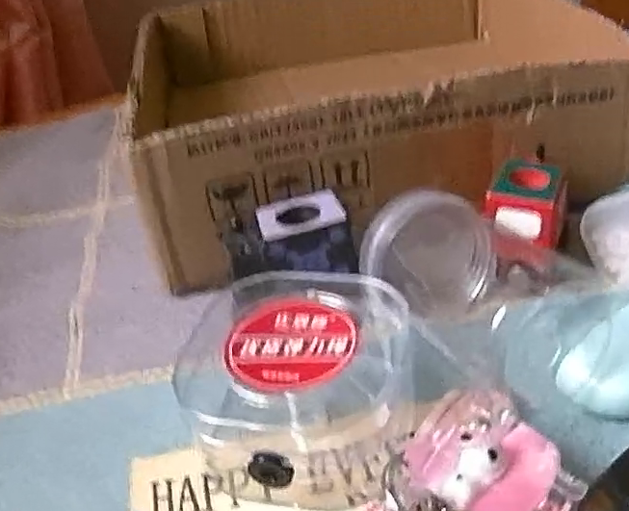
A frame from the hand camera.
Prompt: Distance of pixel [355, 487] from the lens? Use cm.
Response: It's 22 centimeters away.

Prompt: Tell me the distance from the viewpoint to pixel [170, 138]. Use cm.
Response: About 28 centimeters from the camera.

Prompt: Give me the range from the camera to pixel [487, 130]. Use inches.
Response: 12 inches.

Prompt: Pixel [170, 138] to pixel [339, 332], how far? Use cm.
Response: They're about 11 centimeters apart.

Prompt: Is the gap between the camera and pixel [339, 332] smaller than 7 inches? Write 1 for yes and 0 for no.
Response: 0

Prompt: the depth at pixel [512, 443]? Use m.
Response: It's 0.20 meters away.

